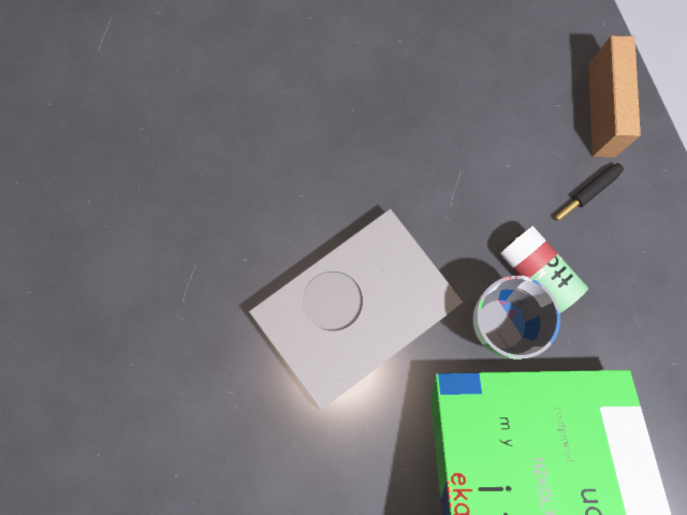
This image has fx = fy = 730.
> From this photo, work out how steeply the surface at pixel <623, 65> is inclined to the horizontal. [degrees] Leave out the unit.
0
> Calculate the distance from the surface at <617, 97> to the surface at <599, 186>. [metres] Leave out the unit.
0.06
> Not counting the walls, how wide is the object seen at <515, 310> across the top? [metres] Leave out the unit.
0.04
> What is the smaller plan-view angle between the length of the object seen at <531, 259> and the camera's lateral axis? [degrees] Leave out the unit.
50
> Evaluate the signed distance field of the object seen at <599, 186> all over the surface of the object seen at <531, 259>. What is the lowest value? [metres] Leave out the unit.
0.02
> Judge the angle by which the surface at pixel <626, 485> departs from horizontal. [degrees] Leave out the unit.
26
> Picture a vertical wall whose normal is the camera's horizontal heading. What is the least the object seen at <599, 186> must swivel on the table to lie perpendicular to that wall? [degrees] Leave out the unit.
47
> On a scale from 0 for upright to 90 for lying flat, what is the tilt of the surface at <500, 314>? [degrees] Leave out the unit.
90
